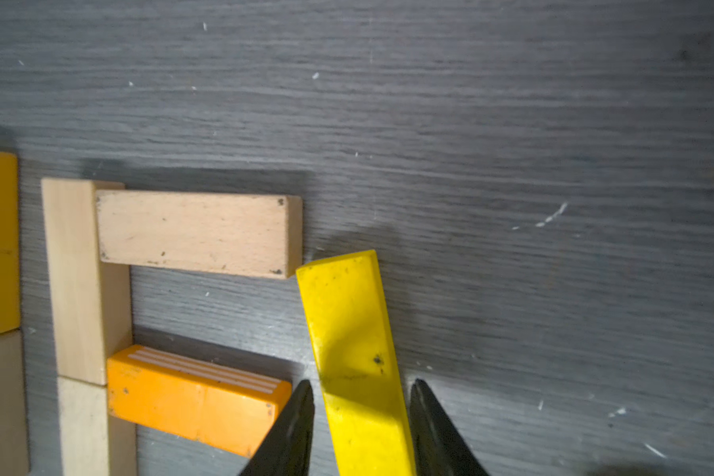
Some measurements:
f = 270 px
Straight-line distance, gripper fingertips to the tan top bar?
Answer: ~3.5 inches
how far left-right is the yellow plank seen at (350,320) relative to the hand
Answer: left 0.3 inches
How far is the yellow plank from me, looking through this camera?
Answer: ~3.8 inches
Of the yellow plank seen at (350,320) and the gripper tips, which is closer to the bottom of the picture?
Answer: the gripper tips
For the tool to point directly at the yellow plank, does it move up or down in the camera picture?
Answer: up
